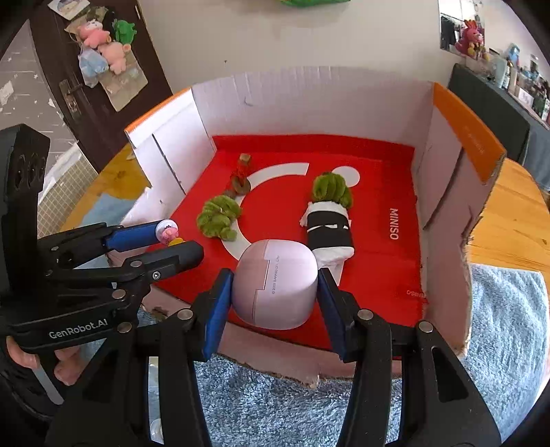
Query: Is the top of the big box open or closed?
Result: Open
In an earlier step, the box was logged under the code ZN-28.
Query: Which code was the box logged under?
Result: ZN-28
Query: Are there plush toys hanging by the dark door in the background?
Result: Yes, some plush toys are hanging there.
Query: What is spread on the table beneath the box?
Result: A light blue towel-like cloth
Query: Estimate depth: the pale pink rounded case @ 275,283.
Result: About 8.8 centimetres from the camera.
